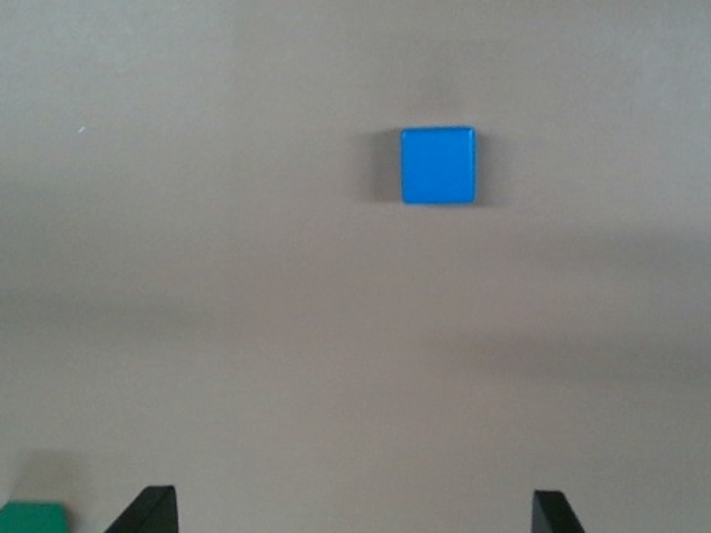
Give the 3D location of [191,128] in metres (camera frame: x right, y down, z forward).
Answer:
(-0.120, -0.101, 0.458)

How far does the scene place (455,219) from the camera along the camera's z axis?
46.2cm

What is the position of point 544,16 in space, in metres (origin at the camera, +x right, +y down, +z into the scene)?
(0.134, -0.176, 0.421)

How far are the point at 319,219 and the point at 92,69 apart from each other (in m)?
0.193

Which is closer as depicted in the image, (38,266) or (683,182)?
(683,182)

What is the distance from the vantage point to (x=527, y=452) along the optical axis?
1.668 ft

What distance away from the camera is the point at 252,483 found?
533 mm

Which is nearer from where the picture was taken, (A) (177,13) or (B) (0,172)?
(A) (177,13)

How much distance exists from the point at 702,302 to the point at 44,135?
52.4cm

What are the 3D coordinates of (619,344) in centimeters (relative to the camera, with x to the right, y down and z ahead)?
(21.7, 6.4, 47.8)

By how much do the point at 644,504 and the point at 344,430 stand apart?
0.277m

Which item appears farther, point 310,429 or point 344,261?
point 310,429

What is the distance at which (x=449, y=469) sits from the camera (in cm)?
51.7

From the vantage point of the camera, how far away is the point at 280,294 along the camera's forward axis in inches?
19.16

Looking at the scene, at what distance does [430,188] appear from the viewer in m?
0.405

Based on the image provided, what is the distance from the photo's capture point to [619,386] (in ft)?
1.600

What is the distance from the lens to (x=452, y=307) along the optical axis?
1.573 feet

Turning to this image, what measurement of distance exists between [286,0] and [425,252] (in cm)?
20.6

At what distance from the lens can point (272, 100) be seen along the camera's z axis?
1.472 ft

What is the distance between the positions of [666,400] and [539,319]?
0.441ft

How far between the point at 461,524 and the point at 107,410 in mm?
325
